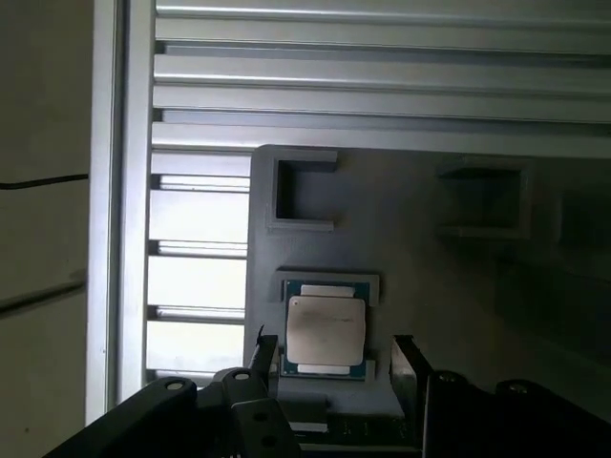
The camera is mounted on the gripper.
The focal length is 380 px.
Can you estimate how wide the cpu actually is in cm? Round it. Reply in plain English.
4 centimeters or so.
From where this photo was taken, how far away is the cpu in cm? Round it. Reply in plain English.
It's about 20 centimeters away.
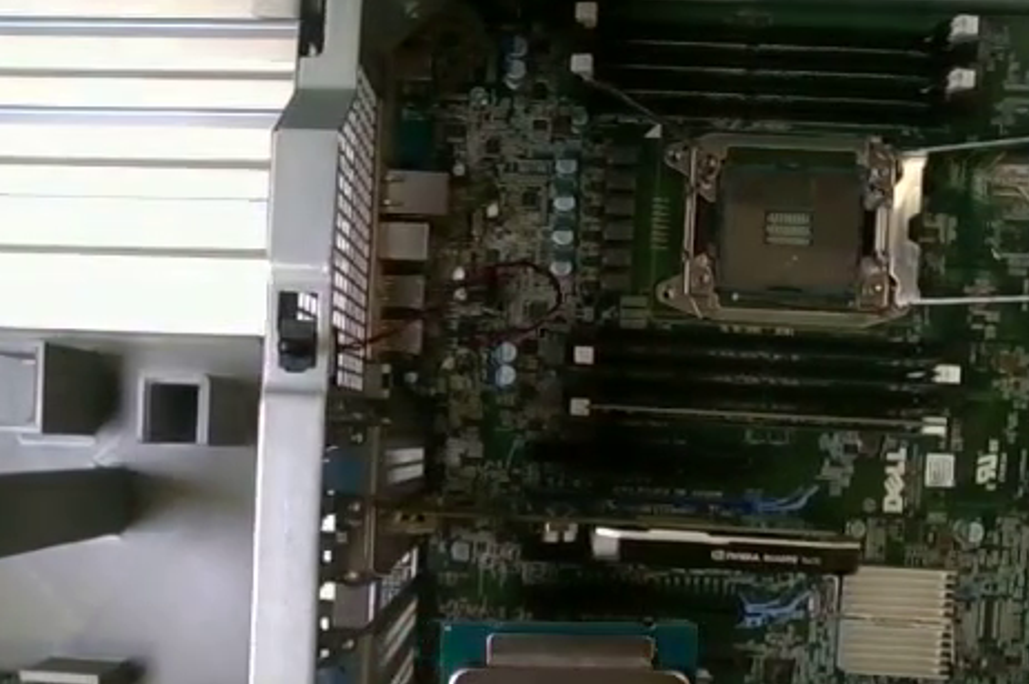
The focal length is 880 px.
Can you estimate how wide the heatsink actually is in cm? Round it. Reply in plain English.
5 centimeters or so.
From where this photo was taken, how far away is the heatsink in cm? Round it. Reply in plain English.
It's about 36 centimeters away.
